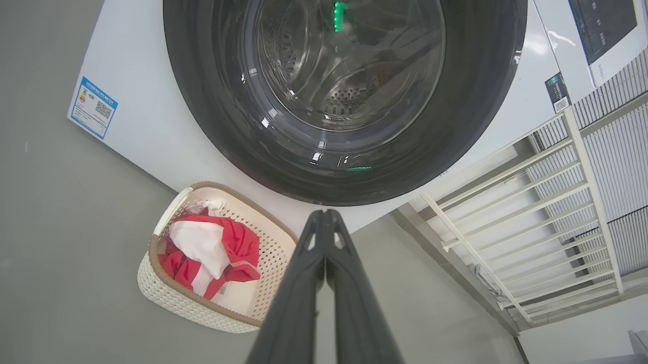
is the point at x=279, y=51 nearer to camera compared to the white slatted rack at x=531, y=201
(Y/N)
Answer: Y
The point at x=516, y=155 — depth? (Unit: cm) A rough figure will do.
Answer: Roughly 138 cm
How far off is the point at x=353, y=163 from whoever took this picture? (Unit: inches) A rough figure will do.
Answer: Roughly 20 in
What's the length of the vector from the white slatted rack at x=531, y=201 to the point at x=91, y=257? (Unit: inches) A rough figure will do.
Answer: Roughly 78 in
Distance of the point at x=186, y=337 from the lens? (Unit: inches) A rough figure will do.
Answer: Roughly 18 in
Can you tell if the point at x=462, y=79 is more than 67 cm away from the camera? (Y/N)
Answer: N
